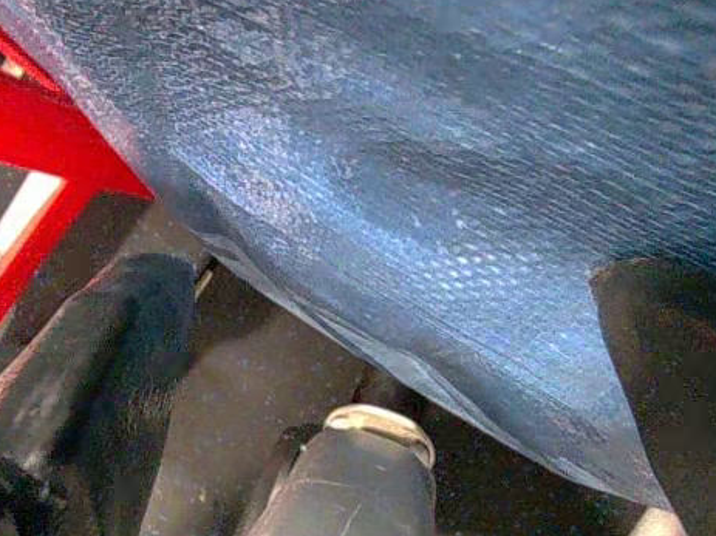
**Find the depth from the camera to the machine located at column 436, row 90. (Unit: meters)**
Around 0.081 m

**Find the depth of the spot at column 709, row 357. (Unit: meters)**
Around 0.075 m

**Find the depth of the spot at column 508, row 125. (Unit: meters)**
Around 0.083 m

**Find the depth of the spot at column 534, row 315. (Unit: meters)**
Around 0.125 m

